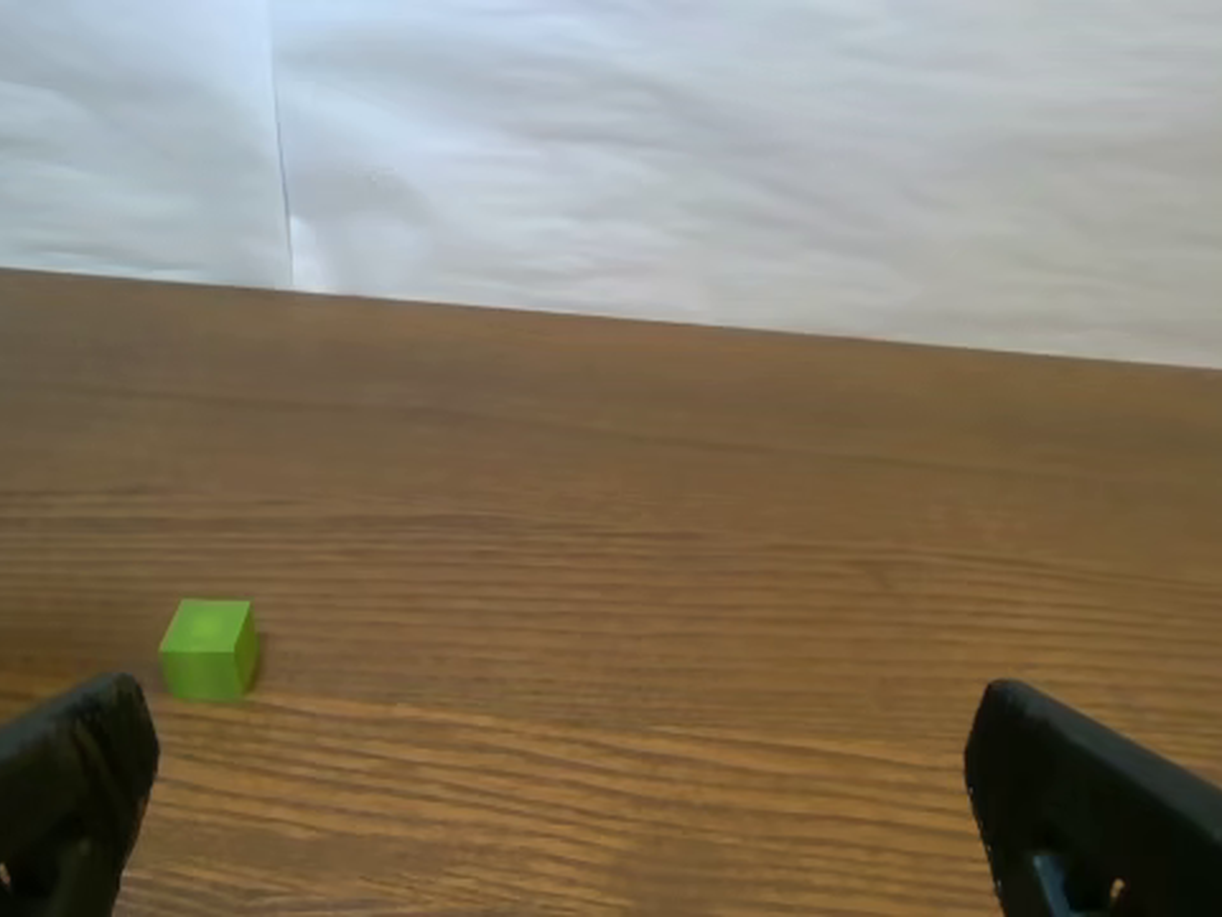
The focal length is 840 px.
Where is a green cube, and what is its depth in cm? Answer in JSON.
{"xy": [210, 648], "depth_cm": 29.9}
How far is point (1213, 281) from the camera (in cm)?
59.6
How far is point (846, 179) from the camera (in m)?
0.57
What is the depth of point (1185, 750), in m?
0.32
